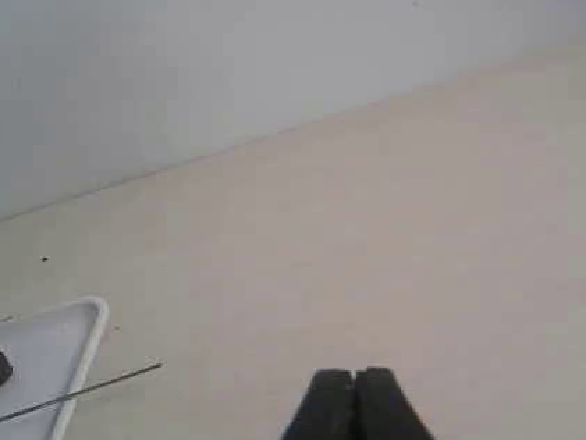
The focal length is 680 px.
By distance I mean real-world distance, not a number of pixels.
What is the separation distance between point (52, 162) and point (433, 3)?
1.315 feet

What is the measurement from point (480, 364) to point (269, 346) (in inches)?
5.01

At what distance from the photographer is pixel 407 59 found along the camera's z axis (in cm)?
64.9

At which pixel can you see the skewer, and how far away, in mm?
(41, 405), 425 mm

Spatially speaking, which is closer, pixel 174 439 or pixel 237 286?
pixel 174 439

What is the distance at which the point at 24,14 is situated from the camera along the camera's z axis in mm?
622

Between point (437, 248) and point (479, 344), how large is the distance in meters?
0.092

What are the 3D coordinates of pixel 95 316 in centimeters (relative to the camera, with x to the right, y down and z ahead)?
(-13.6, 6.7, 48.9)

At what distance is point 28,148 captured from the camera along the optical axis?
697 millimetres

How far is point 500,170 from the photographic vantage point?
0.492 m

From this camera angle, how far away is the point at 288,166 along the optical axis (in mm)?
600

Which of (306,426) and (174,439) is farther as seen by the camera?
(174,439)

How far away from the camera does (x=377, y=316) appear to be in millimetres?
401

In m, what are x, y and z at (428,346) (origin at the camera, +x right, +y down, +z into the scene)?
(0.074, 0.069, 0.369)

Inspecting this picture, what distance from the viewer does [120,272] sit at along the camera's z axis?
0.534 metres

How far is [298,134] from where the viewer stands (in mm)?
649

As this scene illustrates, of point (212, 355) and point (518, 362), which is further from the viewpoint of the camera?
point (212, 355)

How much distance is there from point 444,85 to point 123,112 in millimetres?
308
